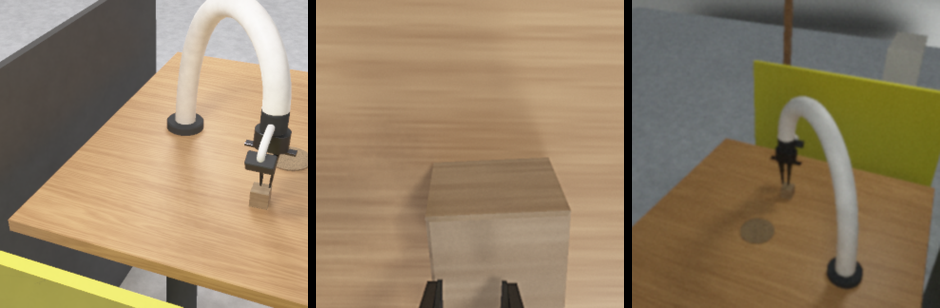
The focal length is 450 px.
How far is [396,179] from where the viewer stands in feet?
0.487

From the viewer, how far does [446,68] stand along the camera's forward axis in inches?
5.32

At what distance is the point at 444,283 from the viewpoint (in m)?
0.120

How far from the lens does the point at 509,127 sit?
142mm

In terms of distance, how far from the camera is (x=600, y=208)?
0.153 metres

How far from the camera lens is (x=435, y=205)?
0.118 m

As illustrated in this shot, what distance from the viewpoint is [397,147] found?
144 mm

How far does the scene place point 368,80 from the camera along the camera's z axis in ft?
0.447

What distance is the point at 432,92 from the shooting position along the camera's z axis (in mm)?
138
